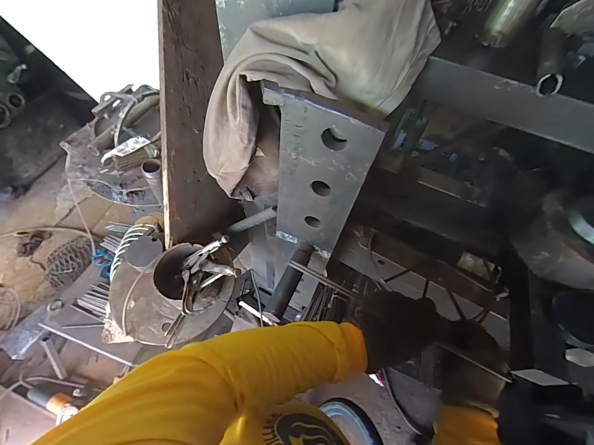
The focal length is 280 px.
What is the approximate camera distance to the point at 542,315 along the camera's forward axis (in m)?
0.430

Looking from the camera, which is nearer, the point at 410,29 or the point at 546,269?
the point at 410,29

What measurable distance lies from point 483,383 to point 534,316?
142 millimetres

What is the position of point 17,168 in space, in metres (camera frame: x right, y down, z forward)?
(-1.608, -0.312, 1.600)

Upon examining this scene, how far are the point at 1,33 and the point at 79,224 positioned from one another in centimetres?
94.3

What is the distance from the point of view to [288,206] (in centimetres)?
48.2

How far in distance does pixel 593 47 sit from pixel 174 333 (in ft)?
2.082

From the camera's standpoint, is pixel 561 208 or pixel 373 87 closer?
pixel 373 87

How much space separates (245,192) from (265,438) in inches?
15.14

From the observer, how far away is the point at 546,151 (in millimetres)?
1190

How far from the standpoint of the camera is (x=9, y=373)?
1.128 meters

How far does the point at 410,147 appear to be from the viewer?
1.219m

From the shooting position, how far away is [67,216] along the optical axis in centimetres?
159.0

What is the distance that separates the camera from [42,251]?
1.478 metres

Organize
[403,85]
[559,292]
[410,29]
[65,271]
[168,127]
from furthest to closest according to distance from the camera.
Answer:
[65,271] > [168,127] > [559,292] > [403,85] > [410,29]

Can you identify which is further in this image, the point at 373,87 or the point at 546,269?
the point at 546,269

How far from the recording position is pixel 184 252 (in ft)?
1.805

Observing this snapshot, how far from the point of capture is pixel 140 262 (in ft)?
1.910

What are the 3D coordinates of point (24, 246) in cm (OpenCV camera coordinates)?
(-142.8, 12.3, 145.9)

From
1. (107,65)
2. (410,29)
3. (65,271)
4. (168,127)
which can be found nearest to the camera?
(410,29)

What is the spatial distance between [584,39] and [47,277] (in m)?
1.893

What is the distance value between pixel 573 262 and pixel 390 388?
3.446 ft

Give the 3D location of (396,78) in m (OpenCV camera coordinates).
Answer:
(0.106, -0.154, 0.298)
